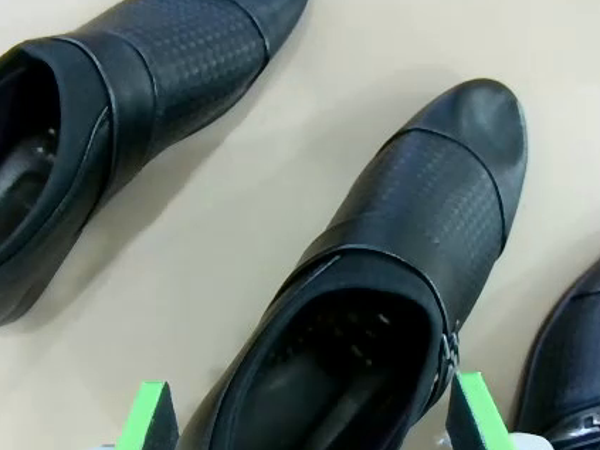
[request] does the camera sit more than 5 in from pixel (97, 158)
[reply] yes
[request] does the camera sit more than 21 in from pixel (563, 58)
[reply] no
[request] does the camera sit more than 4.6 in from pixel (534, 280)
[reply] yes
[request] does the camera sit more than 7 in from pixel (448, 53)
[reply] yes
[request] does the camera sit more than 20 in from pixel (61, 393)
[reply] no
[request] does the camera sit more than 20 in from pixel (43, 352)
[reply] no
